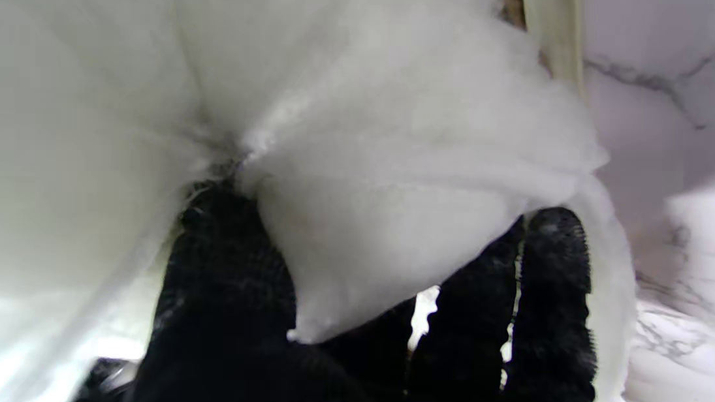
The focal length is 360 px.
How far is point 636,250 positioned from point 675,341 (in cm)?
9.5

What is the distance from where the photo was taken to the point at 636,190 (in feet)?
0.420

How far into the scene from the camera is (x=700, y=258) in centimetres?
13.7

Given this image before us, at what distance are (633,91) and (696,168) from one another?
3.5cm

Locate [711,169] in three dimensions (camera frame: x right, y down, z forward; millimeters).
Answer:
(108, -10, 106)

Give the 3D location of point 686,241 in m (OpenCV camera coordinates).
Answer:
(0.127, 0.016, 0.134)

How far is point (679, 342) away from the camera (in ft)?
0.646

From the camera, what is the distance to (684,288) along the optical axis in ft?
0.516

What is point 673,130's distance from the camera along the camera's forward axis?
0.103 metres

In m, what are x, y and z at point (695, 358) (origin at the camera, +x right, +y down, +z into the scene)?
(0.199, 0.093, 0.202)

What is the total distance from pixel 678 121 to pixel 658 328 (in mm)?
157

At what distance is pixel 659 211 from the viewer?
130 millimetres

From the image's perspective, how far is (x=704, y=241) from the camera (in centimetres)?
12.9

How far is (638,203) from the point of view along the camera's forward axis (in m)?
0.133

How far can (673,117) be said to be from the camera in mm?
100

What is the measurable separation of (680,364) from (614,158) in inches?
7.48
